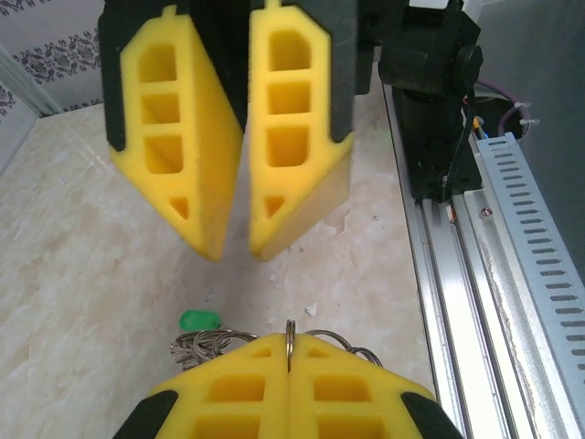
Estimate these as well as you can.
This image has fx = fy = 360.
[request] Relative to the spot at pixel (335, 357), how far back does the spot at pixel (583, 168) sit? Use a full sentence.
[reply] Along the depth axis, the spot at pixel (583, 168) lies beyond the spot at pixel (335, 357) by 275 mm.
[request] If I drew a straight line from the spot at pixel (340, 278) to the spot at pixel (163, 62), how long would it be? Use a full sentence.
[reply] In the real scene, the spot at pixel (340, 278) and the spot at pixel (163, 62) are separated by 295 mm, point to point.
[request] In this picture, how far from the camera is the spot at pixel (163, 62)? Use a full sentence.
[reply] The spot at pixel (163, 62) sits 97 mm from the camera.
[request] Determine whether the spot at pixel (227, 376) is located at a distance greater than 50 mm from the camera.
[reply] yes
